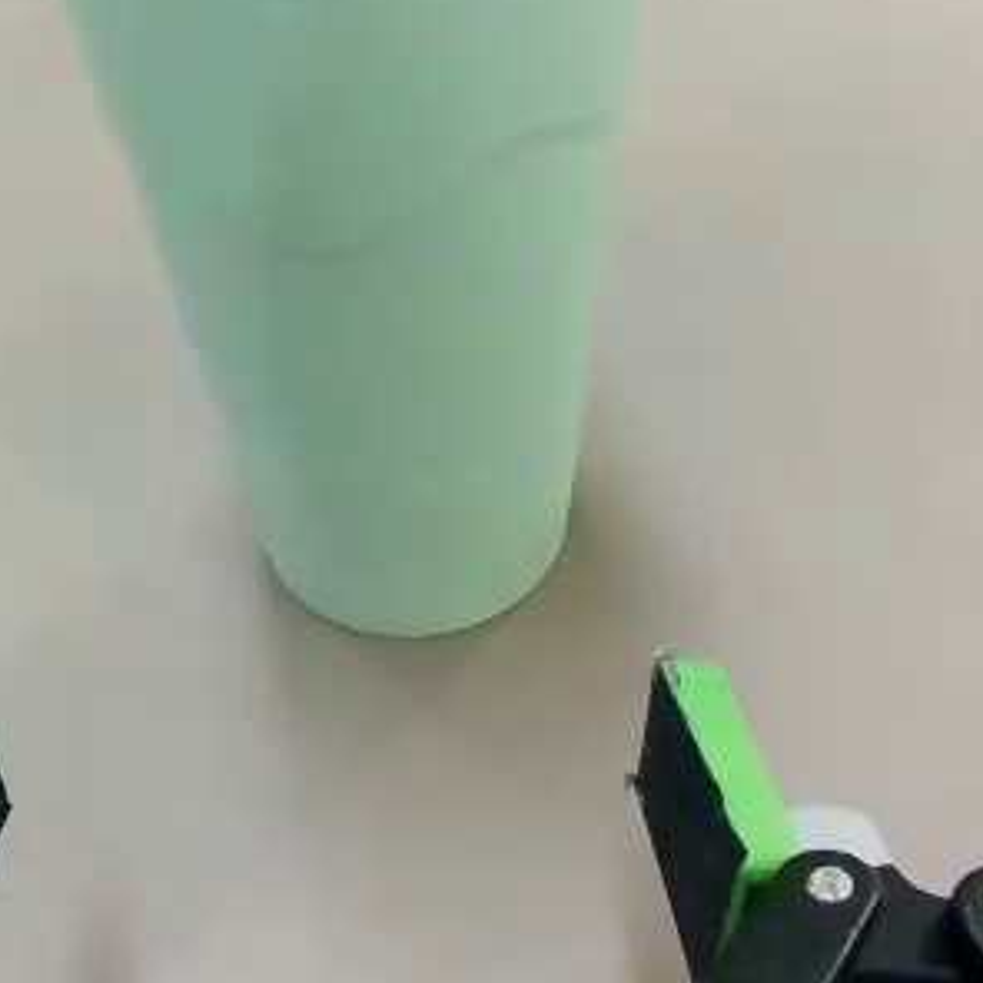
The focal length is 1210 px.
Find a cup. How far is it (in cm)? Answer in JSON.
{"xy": [357, 164], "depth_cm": 14.9}
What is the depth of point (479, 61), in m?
0.141
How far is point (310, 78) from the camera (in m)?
0.140
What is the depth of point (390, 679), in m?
0.229
